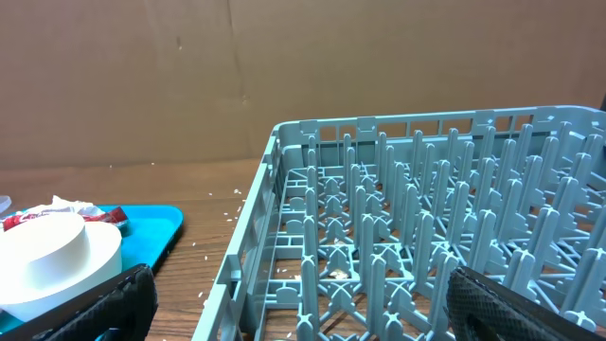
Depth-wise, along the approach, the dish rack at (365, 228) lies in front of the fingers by 13.5 cm.
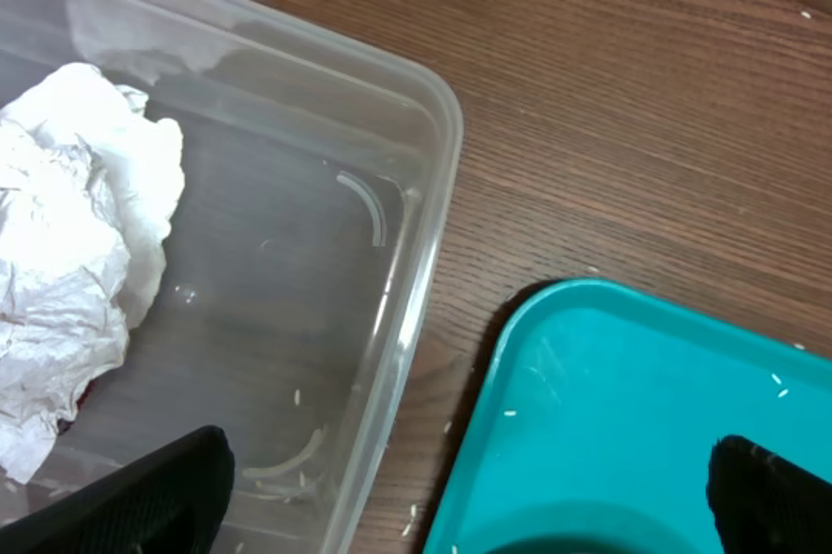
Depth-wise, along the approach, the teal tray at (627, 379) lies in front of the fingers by 14.1 cm.
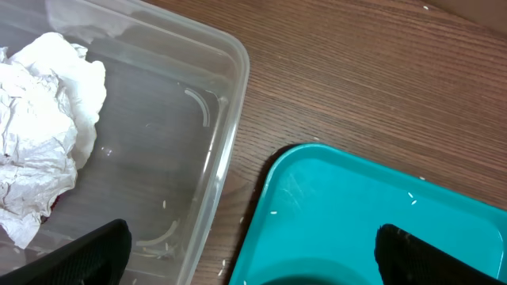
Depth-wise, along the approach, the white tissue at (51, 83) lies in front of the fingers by 11.3 cm.
